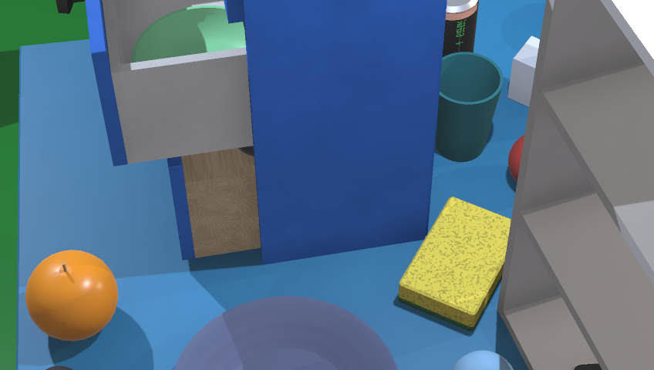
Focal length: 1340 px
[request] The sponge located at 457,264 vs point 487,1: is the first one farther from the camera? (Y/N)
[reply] N
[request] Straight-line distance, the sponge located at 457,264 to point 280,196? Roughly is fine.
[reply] About 7 in apart.
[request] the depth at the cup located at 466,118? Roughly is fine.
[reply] I'd say 49 in.
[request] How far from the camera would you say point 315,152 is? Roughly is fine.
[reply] 44 in or so.
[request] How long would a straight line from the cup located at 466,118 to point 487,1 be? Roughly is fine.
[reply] Around 10 in, point to point.
